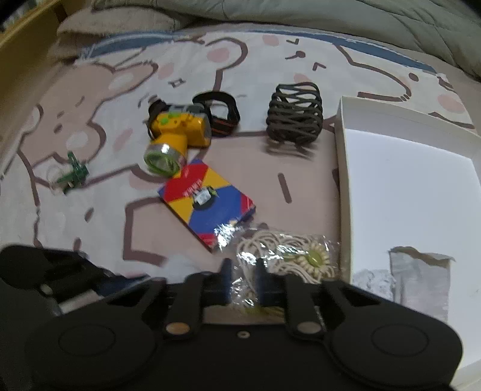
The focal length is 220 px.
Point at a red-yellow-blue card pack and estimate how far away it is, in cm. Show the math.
Pixel: (206, 201)
Edges: (184, 223), (227, 181)
Size in the image = √((227 - 184)² + (223 - 181)²) = 60 px
True size ≈ 6.0 cm
Depth = focal length × true size / size in the image = 220 × 6.0 / 60 = 22.0 cm
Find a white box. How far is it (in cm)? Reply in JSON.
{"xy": [409, 168], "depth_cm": 22.5}
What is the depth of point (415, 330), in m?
0.044
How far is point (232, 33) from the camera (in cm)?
34.8
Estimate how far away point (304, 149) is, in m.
0.252
